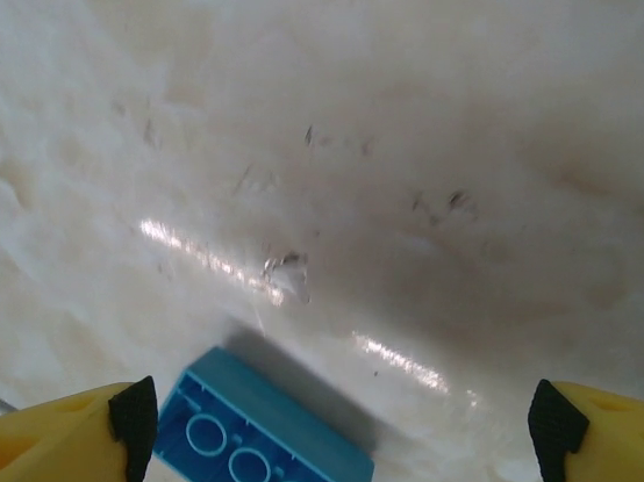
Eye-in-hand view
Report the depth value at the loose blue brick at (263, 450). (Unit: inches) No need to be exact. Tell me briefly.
The depth of the loose blue brick at (263, 450) is 5 in.
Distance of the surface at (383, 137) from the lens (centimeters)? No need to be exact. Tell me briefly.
The depth of the surface at (383, 137) is 13 cm.
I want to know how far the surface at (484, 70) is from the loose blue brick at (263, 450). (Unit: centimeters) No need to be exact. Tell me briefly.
Going straight from the surface at (484, 70) to the loose blue brick at (263, 450) covers 13 cm.
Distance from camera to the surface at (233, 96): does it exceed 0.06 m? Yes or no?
Yes.
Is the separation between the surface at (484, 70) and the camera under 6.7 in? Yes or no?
Yes.
